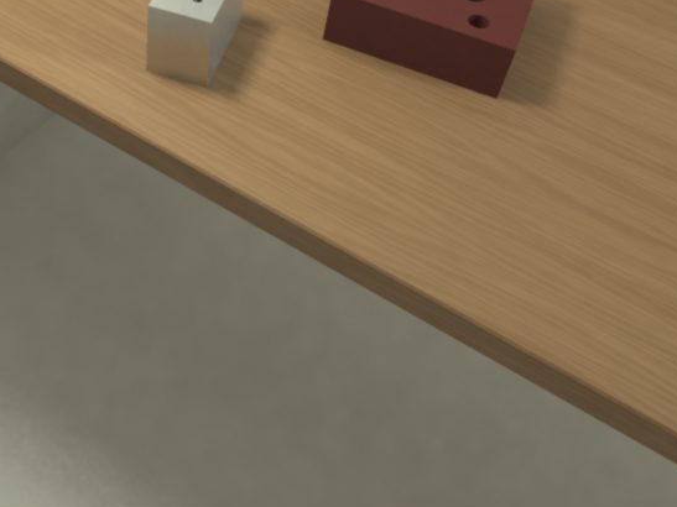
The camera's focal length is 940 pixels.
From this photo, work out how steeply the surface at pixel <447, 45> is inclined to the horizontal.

90°

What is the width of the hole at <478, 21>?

0.019 m

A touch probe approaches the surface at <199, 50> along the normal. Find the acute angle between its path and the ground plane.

0°

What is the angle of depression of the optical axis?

50°

